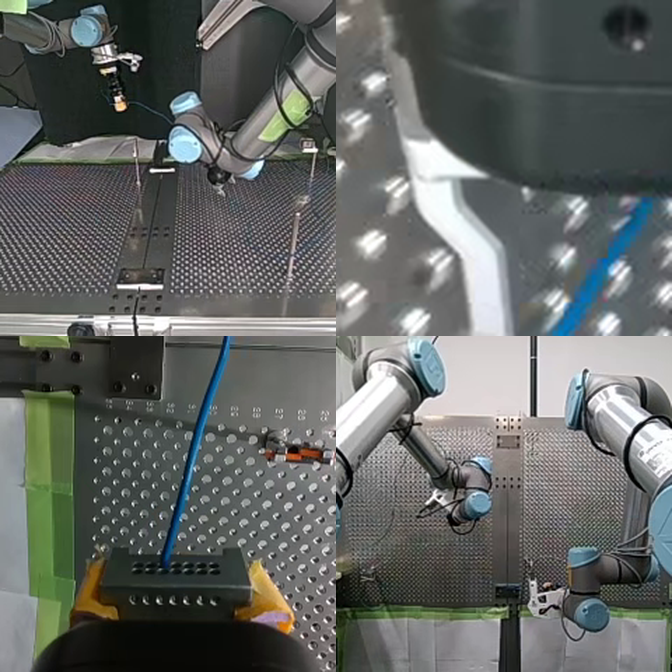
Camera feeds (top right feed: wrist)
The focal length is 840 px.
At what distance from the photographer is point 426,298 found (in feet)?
0.601

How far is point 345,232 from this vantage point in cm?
18.5

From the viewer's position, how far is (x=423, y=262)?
0.186 meters

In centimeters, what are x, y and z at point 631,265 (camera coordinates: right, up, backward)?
(3.0, -2.3, -19.9)

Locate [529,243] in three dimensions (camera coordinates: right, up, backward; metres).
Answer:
(0.006, -0.017, -0.195)

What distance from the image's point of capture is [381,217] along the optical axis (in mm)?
189

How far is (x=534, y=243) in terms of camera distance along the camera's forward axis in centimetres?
19.6

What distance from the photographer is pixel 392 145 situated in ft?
0.646

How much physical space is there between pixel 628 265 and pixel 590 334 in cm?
2.0

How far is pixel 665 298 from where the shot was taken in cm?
19.8

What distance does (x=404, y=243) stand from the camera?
18.7 centimetres

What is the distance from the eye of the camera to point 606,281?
196 mm

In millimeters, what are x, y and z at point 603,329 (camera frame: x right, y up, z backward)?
(22, -36, -190)
